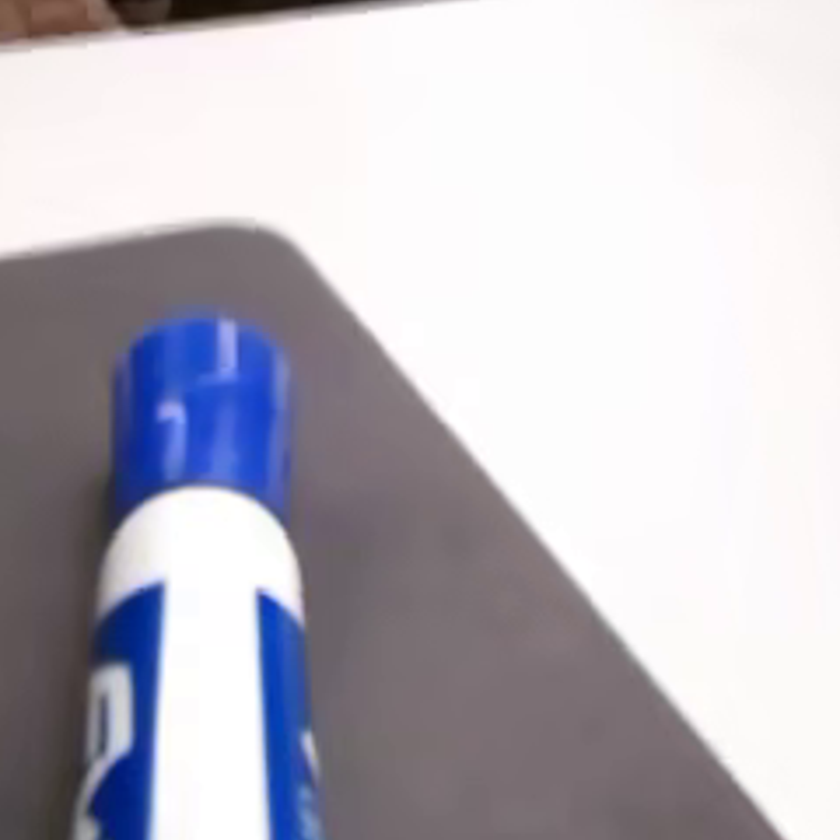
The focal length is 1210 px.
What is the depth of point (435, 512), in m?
0.121
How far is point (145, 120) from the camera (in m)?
0.199
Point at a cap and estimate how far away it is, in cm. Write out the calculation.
Position in the image: (204, 411)
Edge pixels: (113, 418), (288, 418)
Apparent span = 288 - 113 = 175 px
Actual span ≈ 1.7 cm
Depth = focal length × actual span / apparent span = 1210 × 1.7 / 175 = 11.8 cm
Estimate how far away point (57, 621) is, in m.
0.109
